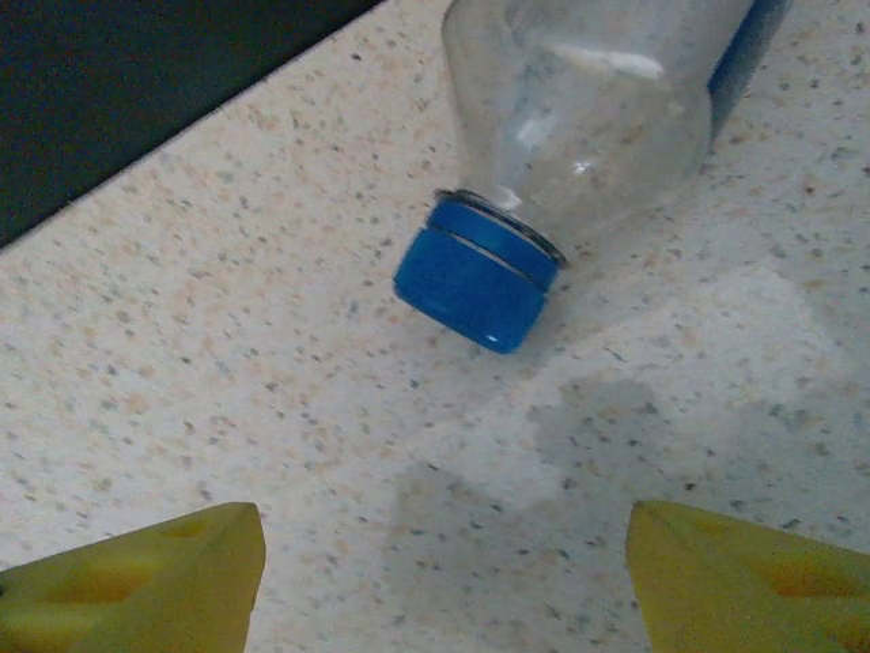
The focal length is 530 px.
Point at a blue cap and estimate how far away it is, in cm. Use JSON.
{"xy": [469, 272], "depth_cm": 9.8}
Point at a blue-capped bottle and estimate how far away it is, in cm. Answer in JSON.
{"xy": [593, 102], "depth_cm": 9.3}
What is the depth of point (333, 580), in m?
0.137
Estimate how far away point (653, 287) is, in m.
0.128
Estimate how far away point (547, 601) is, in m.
0.122
